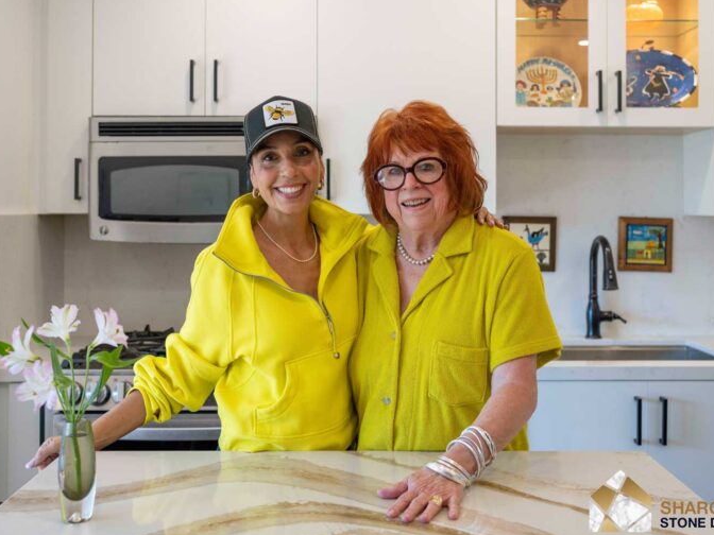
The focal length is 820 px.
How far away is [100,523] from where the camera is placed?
1184 mm

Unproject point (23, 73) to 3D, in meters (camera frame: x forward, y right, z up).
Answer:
(2.80, -1.13, 0.66)

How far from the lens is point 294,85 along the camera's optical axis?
2.91m

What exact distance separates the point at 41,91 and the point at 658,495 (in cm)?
247

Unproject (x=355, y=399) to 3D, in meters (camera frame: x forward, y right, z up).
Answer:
(1.66, 0.00, -0.27)

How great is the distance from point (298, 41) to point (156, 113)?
56 centimetres

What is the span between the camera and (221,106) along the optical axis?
2900 millimetres

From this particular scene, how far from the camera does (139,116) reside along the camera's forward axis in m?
2.90

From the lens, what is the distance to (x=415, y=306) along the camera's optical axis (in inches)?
63.0

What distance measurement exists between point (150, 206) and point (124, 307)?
0.56m

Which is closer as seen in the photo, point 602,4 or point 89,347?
point 89,347

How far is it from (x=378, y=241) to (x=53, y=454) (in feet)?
2.47

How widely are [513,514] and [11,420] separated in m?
2.01

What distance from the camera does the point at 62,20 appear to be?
290cm

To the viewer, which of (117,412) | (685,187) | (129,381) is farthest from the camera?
(685,187)

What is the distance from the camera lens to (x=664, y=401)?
2601 mm

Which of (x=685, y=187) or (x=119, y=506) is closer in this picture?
(x=119, y=506)

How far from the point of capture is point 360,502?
1.25 metres

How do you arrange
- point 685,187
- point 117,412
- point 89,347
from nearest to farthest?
point 89,347 < point 117,412 < point 685,187

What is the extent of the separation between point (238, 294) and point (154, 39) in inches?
63.9

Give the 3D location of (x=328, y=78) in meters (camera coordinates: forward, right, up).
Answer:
(2.91, -0.10, 0.67)

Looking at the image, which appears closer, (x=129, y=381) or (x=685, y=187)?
(x=129, y=381)

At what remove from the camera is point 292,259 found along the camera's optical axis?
5.67 feet
